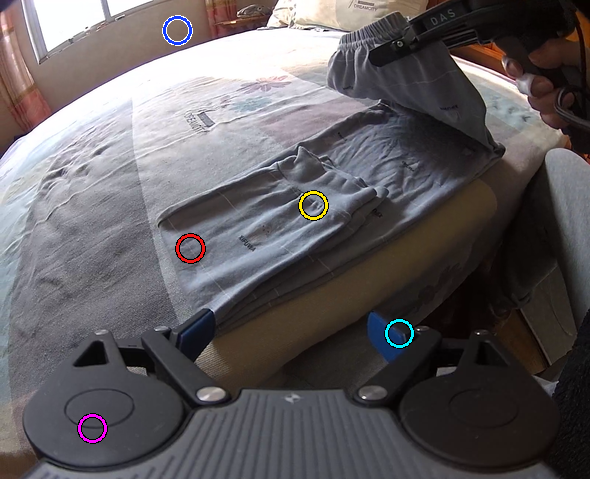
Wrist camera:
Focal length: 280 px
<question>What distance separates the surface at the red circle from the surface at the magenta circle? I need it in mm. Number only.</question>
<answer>188</answer>
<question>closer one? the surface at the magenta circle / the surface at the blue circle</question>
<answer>surface at the magenta circle</answer>
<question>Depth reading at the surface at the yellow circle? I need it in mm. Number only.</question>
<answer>225</answer>
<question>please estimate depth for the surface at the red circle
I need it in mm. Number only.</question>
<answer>217</answer>
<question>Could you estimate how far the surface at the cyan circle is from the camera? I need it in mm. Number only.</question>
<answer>104</answer>
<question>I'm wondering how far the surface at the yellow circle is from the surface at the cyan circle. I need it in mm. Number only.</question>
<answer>142</answer>
